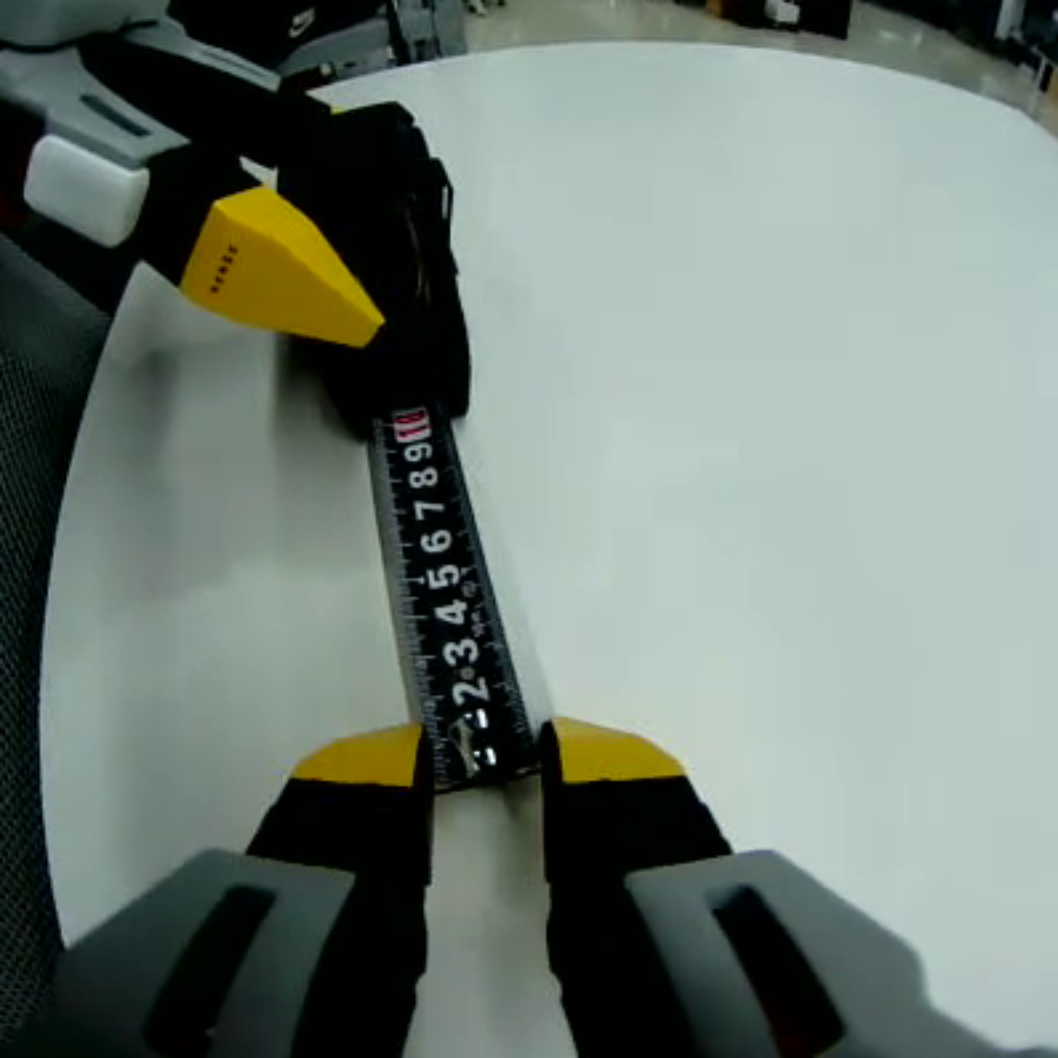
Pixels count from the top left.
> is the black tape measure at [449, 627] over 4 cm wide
No.
